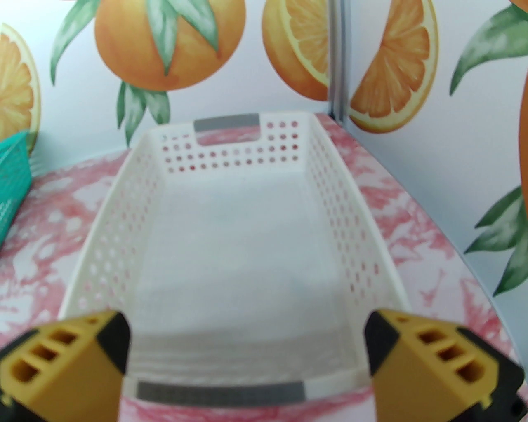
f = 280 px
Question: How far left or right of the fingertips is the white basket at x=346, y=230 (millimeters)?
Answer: right by 78 millimeters

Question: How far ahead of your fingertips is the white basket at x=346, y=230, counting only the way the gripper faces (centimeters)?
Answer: about 12.1 centimeters

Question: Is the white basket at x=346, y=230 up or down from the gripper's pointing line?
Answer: down

